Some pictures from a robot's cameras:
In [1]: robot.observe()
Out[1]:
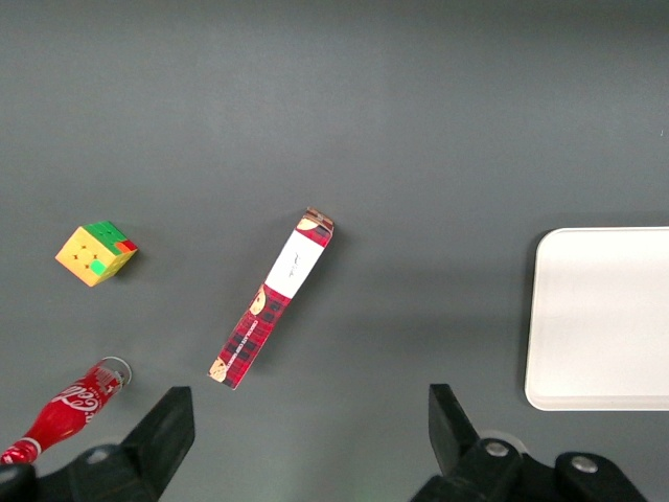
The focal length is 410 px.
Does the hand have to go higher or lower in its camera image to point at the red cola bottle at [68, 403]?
It's down.
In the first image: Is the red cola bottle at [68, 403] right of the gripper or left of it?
Left, as far as I can tell.
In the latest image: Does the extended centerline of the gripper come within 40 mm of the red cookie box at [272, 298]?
No
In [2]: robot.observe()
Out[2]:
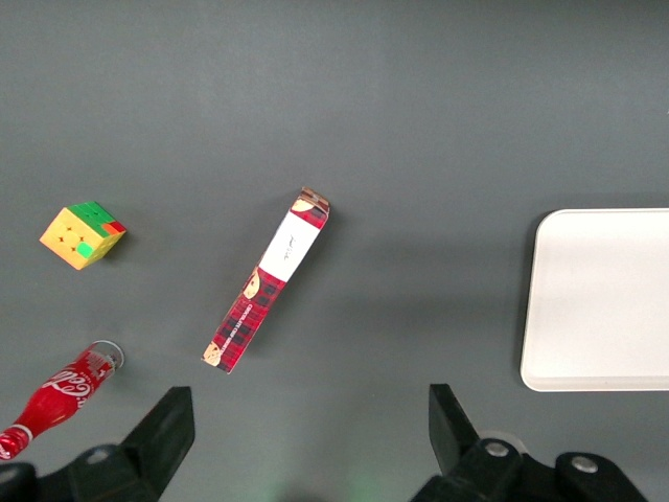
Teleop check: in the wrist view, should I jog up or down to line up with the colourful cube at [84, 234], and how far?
Estimate: 27 mm up.
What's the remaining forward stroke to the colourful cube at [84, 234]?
Roughly 322 mm.
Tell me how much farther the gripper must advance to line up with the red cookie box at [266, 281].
The red cookie box at [266, 281] is 294 mm ahead.
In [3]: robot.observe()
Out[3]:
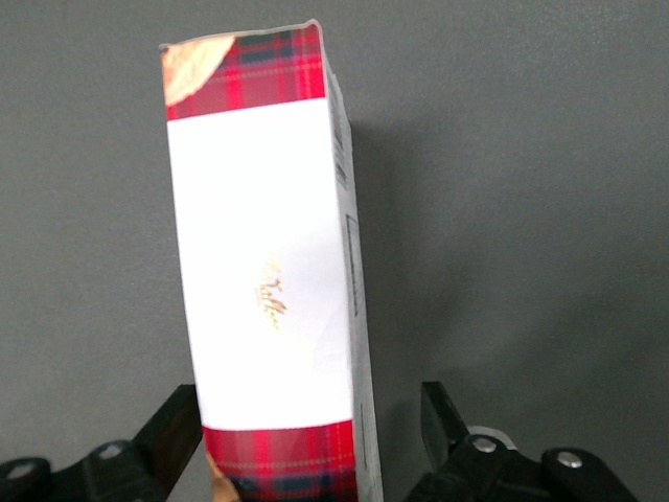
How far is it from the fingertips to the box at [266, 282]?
Around 88 mm, I'd say.
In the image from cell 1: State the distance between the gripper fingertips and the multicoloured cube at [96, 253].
roughly 438 mm
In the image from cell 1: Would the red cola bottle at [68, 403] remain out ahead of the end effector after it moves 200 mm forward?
Yes
